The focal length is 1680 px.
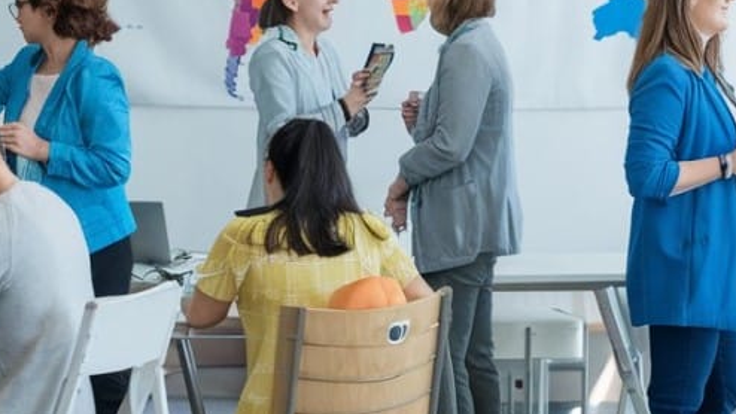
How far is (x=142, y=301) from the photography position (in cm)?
319

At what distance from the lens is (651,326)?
12.8 ft

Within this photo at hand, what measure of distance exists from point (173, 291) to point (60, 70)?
43.2 inches

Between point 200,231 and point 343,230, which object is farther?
point 200,231

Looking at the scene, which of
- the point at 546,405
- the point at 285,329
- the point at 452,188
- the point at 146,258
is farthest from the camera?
the point at 546,405

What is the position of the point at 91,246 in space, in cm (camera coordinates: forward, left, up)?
(419, 69, -10)

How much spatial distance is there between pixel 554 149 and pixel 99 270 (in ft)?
8.13

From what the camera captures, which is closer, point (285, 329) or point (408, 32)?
point (285, 329)

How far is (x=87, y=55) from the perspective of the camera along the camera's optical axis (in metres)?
4.18

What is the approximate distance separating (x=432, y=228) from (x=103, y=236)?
822 millimetres

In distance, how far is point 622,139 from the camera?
6.27 metres

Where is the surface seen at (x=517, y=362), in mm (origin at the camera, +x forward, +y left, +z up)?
(5472, -488, -507)

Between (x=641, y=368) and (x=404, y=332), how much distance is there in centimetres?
82

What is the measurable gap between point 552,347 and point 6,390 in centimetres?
246

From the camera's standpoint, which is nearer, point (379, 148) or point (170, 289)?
point (170, 289)

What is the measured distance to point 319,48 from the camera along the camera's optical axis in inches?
183

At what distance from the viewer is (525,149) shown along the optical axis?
6238 millimetres

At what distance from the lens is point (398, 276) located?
3646mm

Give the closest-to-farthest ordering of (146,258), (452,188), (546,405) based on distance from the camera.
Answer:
(452,188), (146,258), (546,405)

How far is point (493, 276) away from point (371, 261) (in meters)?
1.01

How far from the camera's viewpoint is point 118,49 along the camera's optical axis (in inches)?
242

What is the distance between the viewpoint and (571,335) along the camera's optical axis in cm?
530

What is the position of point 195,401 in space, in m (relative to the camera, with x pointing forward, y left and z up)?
(4.05, 0.41, -0.47)
